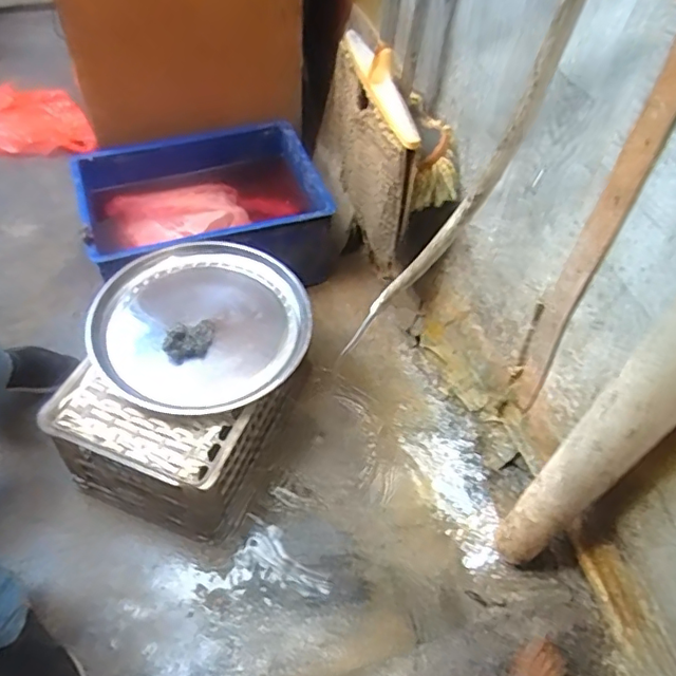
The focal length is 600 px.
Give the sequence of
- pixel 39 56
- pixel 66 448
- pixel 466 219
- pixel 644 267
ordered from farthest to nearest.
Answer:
1. pixel 39 56
2. pixel 66 448
3. pixel 644 267
4. pixel 466 219

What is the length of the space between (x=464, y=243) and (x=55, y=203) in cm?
118.6

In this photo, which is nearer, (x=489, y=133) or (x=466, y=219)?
(x=466, y=219)

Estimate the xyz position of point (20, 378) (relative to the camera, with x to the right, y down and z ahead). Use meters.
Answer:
(-0.613, 0.079, 1.161)

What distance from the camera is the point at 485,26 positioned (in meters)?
0.872

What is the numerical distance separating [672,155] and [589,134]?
0.137 m

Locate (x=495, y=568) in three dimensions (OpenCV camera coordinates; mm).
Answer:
(277, 405, 1055)

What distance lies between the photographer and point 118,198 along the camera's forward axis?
1420mm

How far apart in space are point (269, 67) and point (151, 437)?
89.5 centimetres

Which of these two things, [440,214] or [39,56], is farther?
[39,56]

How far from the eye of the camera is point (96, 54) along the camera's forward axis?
1238 millimetres

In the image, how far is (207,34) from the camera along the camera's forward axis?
4.233 ft

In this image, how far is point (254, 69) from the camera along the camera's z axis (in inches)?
54.11

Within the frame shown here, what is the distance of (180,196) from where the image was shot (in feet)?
4.767

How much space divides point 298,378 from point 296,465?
0.666 feet

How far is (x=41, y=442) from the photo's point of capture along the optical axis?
3.790 ft

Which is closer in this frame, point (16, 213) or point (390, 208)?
point (390, 208)

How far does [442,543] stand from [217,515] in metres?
0.416

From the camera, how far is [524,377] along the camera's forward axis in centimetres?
101.8

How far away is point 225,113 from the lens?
143.6cm

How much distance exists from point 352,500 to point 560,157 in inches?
27.96

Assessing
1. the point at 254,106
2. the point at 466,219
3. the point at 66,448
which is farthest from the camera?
the point at 254,106

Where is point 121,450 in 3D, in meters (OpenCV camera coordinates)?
(-0.340, 0.177, 0.946)
